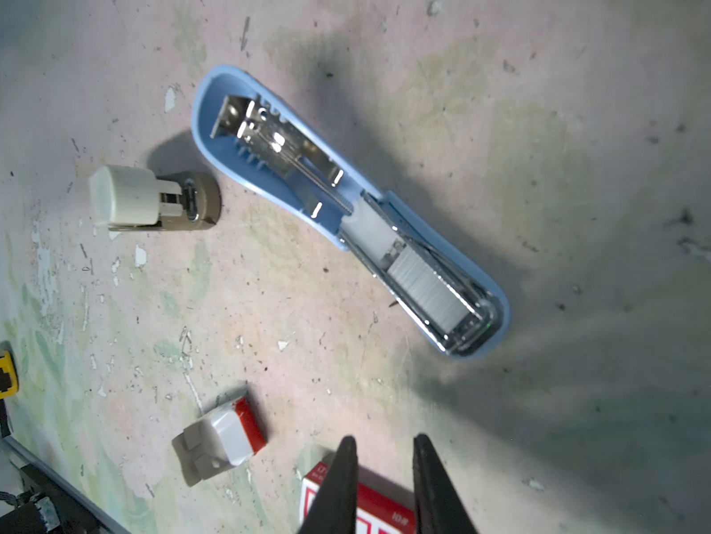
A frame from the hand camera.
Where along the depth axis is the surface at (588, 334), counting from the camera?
8.0 cm

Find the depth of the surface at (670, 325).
7.0 cm

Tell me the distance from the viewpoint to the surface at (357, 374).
12.5 cm

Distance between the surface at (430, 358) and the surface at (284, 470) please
10.5 cm

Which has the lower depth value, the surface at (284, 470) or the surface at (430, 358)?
The surface at (430, 358)

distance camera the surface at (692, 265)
6.7 cm

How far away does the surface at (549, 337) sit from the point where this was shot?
8.6 cm

